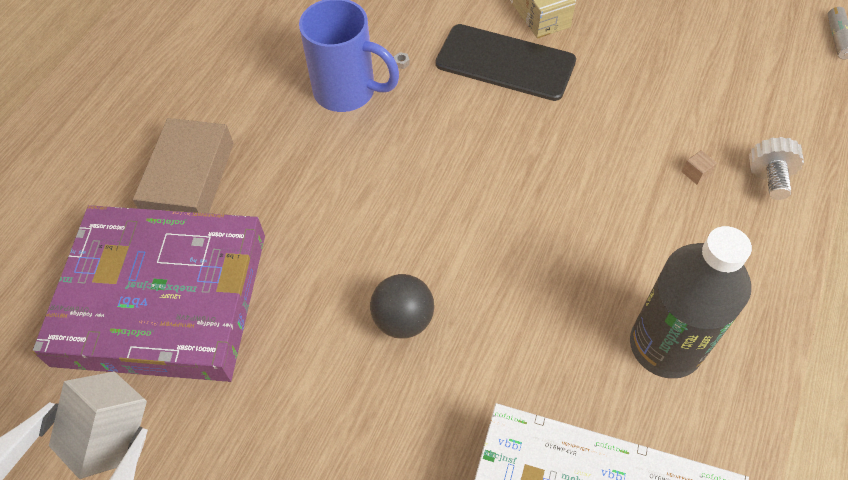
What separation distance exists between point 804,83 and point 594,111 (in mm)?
236

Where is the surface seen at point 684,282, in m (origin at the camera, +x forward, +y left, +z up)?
(0.564, -0.192, -0.031)

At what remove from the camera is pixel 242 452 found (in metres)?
0.639

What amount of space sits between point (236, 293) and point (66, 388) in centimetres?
21.7

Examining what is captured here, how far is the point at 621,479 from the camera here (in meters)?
0.569

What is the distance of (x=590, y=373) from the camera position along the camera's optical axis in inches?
26.37

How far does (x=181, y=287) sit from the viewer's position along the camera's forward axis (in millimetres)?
680

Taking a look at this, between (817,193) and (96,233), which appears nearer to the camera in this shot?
(96,233)

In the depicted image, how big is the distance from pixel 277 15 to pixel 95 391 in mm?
567

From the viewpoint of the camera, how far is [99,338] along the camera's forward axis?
0.655 metres

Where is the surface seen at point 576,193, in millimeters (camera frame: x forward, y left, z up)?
(769, -153, 47)

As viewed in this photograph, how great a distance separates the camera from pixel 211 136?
0.773m

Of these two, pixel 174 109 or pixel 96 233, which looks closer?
pixel 96 233

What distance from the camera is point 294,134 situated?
2.672ft

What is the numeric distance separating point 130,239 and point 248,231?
109 mm

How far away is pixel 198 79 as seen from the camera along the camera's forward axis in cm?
85.8

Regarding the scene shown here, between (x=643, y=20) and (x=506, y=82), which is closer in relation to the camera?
(x=506, y=82)
